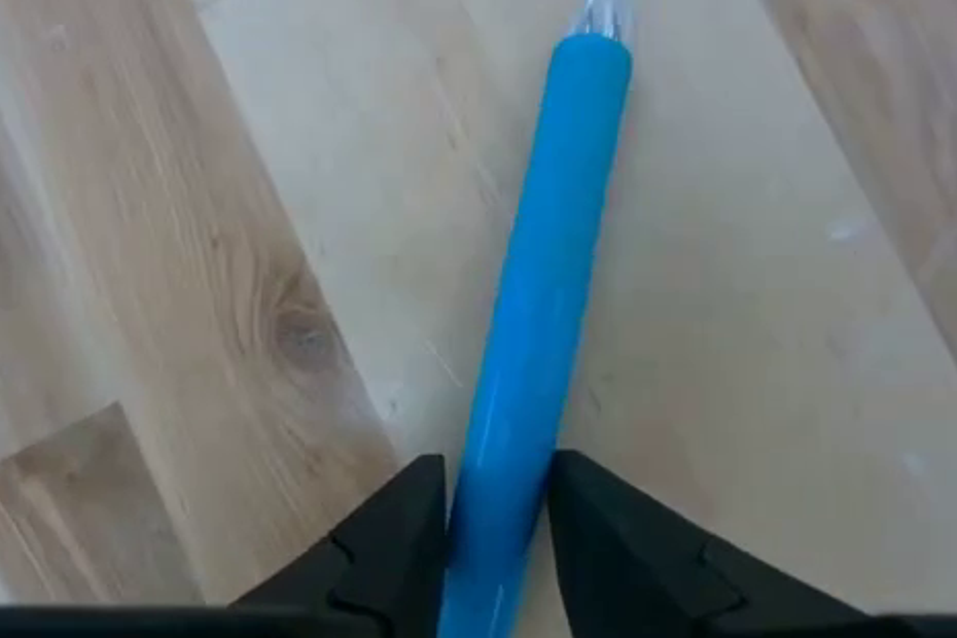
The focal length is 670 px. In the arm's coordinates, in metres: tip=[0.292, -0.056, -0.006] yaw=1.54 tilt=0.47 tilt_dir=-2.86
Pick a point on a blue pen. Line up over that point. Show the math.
Blue pen: at (521, 396)
Going straight down, the gripper lands at: (502, 485)
Offset right in the image ≈ 0.004 m
Offset up in the image ≈ 0.014 m
Image right, in the arm's axes = (cos(yaw), sin(yaw)) = (cos(1.54), sin(1.54)) = (0.031, 1.000)
Image up, in the arm's axes = (-sin(yaw), cos(yaw)) = (-1.000, 0.031)
Move = offset right * image right + offset up * image up = 0.004 * (0.031, 1.000) + 0.014 * (-1.000, 0.031) = (-0.014, 0.004) m
Goal = tip + move = (0.292, -0.056) + (-0.014, 0.004) = (0.278, -0.052) m
Length of the move = sqrt((-0.014)^2 + 0.004^2) = 0.015 m
Already lined up (within 0.02 m)? 0.015 < 0.02, so yes
